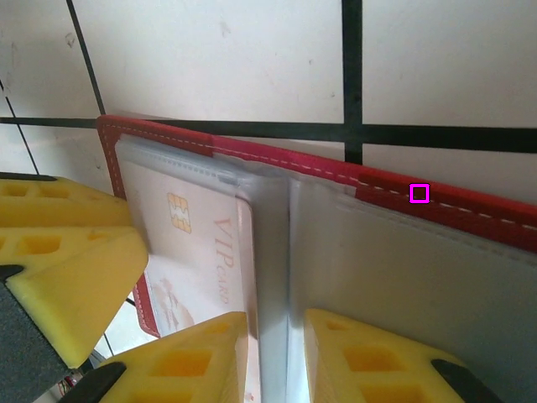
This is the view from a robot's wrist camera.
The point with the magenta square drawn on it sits 55 millimetres from the gripper's fingertips.
